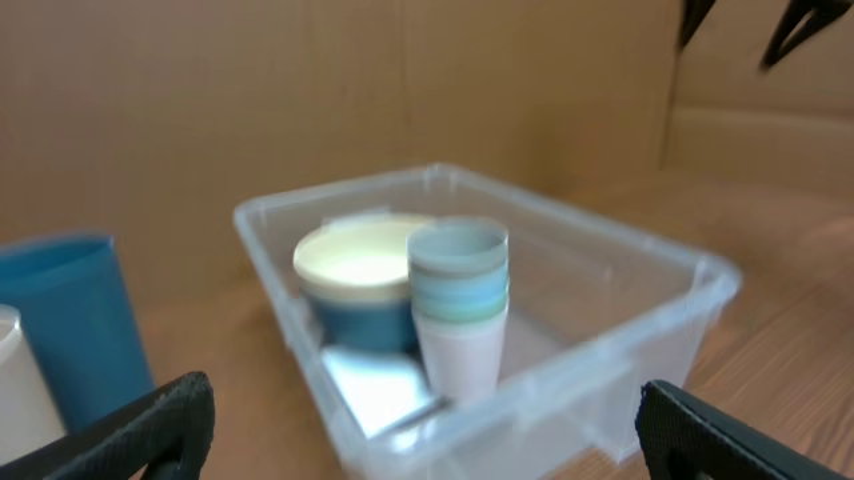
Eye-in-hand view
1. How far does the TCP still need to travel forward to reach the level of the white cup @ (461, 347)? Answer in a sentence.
Looking down the gripper's axis, the fingertips are behind the white cup @ (461, 347) by 18.5 cm.
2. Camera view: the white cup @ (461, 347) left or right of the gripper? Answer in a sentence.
To reach the white cup @ (461, 347), the hand has to go right.
